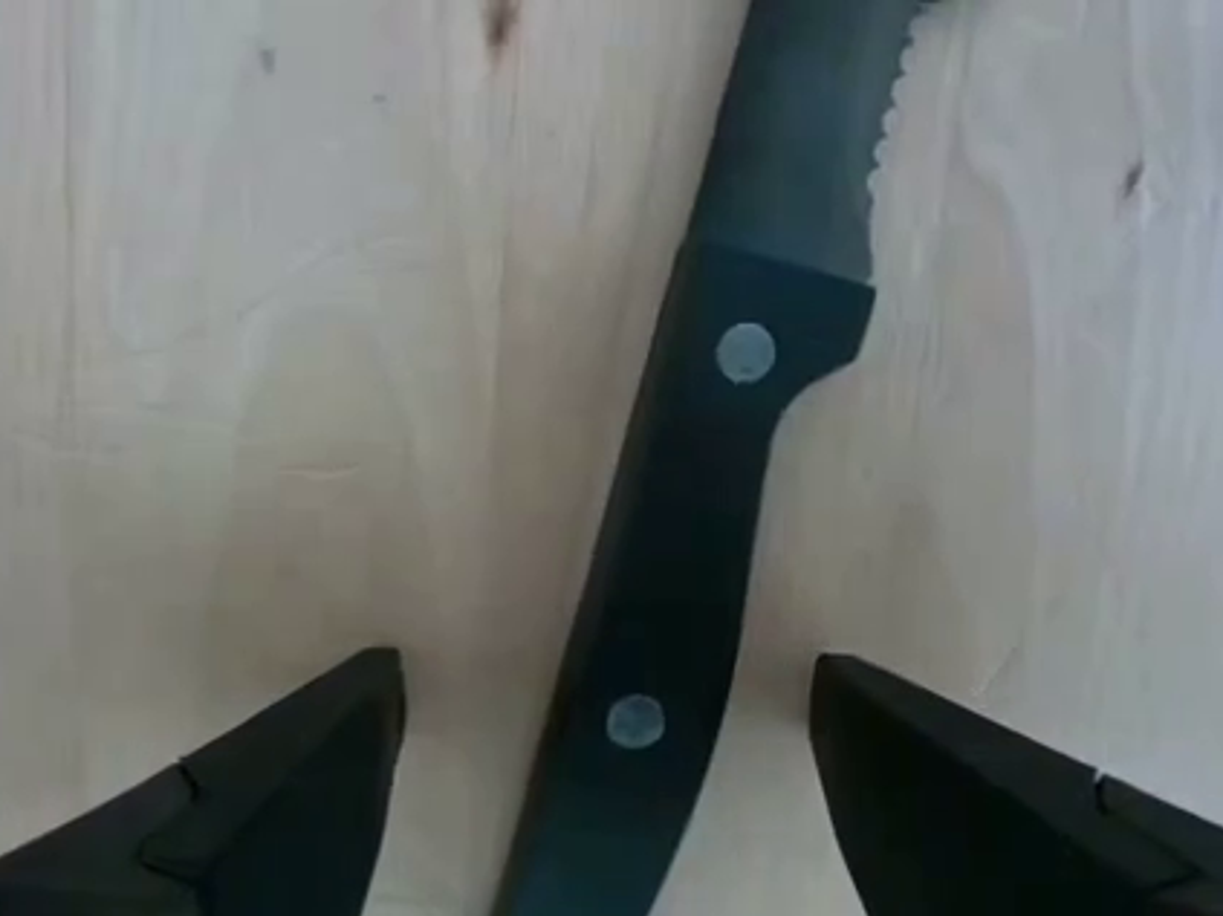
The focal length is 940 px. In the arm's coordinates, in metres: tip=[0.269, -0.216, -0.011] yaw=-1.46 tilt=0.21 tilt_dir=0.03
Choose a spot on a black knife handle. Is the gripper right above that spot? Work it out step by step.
Black knife handle: pixel (649, 694)
Going straight down, the gripper lands at: (600, 693)
Error right in the image ≈ 0.004 m
Error up in the image ≈ 0.003 m
Image right, in the arm's axes = (cos(yaw), sin(yaw)) = (cos(-1.46), sin(-1.46)) = (0.111, -0.994)
Image up, in the arm's axes = (-sin(yaw), cos(yaw)) = (0.994, 0.111)
Move = error right * image right + error up * image up = 0.004 * (0.111, -0.994) + 0.003 * (0.994, 0.111) = (0.003, -0.004) m
New position = tip + move = (0.269, -0.216) + (0.003, -0.004) = (0.272, -0.220) m
Distance to move = sqrt(0.003^2 + (-0.004)^2) = 0.005 m
Lined up (within 0.02 m)? 0.005 < 0.02, so yes
